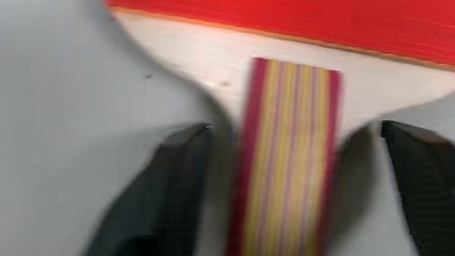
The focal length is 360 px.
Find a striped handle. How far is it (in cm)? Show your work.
Location: (285, 159)
Endpoints: (237, 187), (326, 201)
Span in the image = sqrt((326 - 237)^2 + (201 - 187)^2) = 90 px
True span: about 2.2 cm
Distance = focal length * true span / span in the image = 360 * 2.2 / 90 = 8.8 cm
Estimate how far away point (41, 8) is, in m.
0.12
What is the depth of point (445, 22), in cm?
11.0
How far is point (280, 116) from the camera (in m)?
0.09
